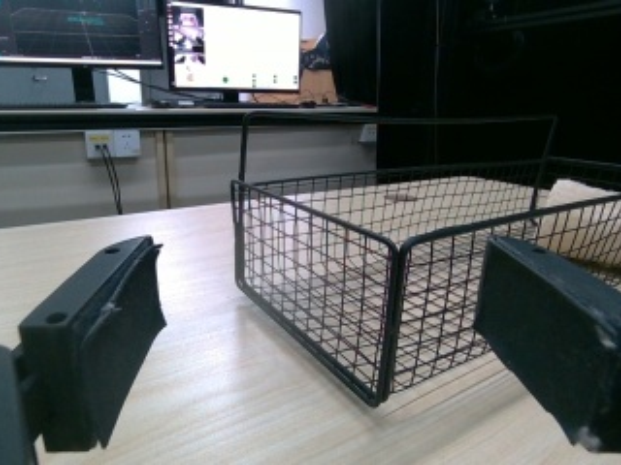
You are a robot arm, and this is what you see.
- Estimate the extra distance from the camera to the spot at pixel (344,90) compared with the spot at pixel (284,289). (Unit: mm) Leave out the unit.
= 1117
- Who's closer to the camera, the spot at pixel (257,47) or the white block at (612,227)?
= white block at (612,227)
- In this image, which is closer: the spot at pixel (33,243) or the spot at pixel (146,200)?
= spot at pixel (33,243)
- Determine whether the spot at pixel (61,181) is positioned farther from the camera than the spot at pixel (457,45). Answer yes or no.
= No.
- How far do you reckon the spot at pixel (33,243) is from the white block at (612,227)? (Unit: mm) Leave out the unit.
= 508
